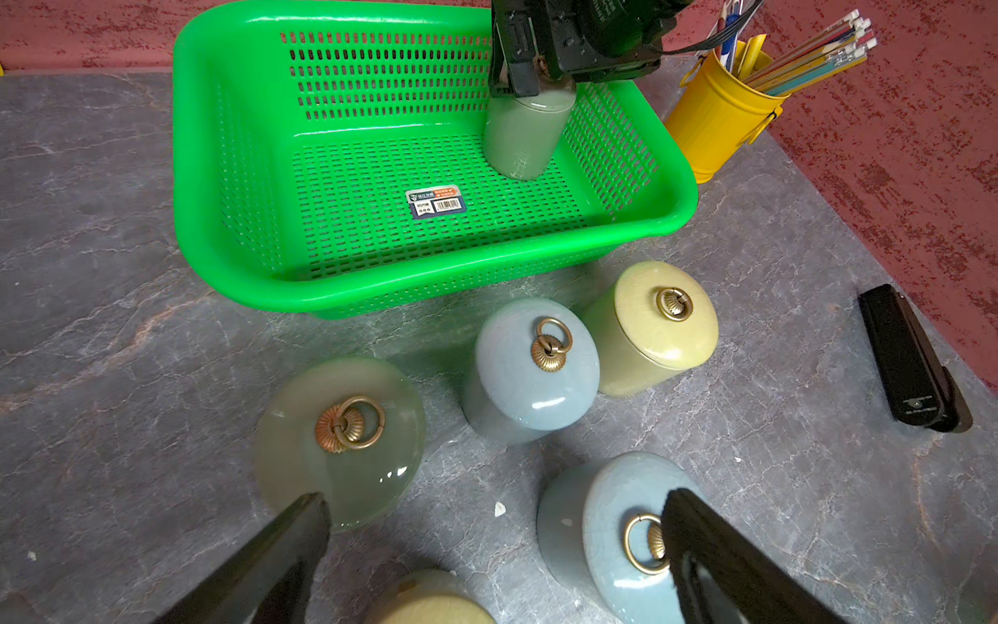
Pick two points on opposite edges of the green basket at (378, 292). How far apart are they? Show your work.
Real size ~ 37.6 cm
Opposite edges: (173, 159), (686, 159)
Size in the image = 686 - 173 = 513 px
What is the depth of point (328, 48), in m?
0.310
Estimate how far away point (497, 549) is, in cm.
24.2
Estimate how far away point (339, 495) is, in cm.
15.8
